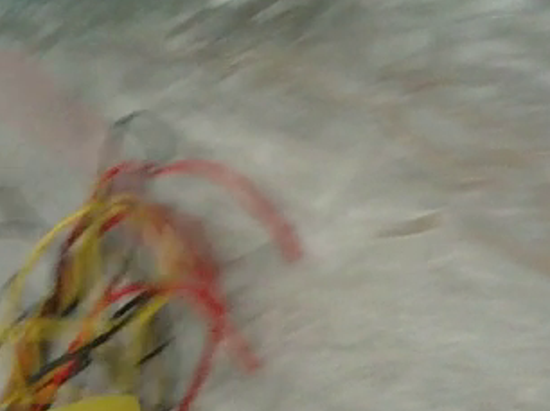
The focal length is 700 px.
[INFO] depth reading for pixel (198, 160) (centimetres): 31.6
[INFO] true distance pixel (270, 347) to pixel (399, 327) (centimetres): 5.6
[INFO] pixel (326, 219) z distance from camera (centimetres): 27.1
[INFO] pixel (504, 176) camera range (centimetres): 23.2
